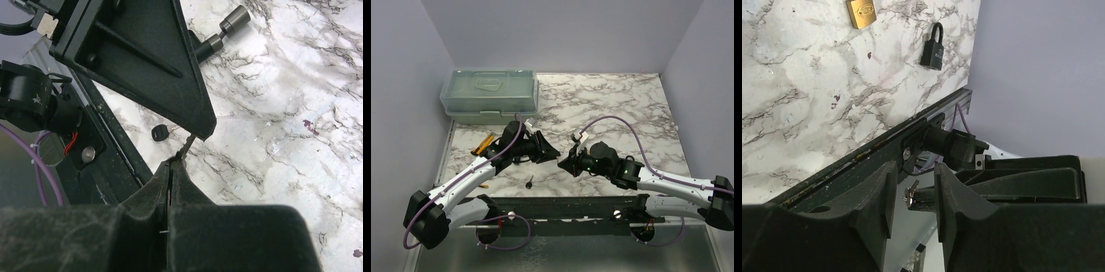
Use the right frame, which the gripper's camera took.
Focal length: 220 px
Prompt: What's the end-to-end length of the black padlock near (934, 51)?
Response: 9.3 centimetres

